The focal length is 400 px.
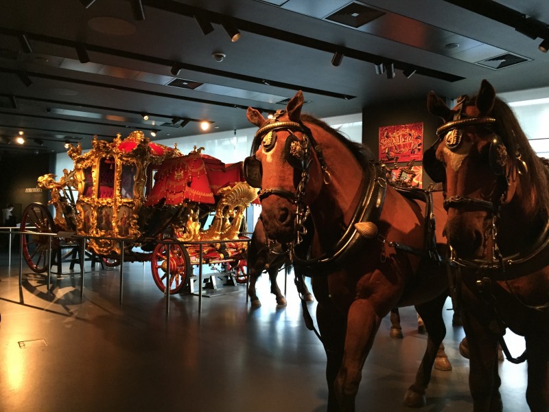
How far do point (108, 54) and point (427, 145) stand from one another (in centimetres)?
514

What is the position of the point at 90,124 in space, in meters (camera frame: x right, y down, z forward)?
(-4.50, -1.98, 9.80)

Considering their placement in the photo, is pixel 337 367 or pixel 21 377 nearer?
pixel 337 367

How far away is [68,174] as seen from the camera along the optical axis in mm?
6930

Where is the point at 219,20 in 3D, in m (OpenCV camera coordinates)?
(-0.60, -2.02, 4.36)

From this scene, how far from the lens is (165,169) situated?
6.14 meters

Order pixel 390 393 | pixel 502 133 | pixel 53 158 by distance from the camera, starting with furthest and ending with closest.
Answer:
pixel 53 158 → pixel 390 393 → pixel 502 133

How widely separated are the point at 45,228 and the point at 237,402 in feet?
20.9

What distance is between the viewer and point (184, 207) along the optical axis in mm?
6055

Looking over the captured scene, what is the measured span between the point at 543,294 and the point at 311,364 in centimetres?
206

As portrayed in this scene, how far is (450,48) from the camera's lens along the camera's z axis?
5000 millimetres

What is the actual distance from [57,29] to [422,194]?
462 cm

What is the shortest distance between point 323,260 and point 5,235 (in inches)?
607

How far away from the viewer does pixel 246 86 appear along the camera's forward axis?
269 inches

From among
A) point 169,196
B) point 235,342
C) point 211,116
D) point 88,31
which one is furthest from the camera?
point 211,116

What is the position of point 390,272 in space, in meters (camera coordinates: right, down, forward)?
(0.52, 0.30, 1.80)

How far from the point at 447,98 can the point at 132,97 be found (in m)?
5.78

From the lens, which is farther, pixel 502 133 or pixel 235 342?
pixel 235 342

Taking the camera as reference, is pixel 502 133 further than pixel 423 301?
No

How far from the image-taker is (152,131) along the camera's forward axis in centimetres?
1048

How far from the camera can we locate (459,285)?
1.72m

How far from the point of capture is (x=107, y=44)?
516 cm

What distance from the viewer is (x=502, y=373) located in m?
3.06
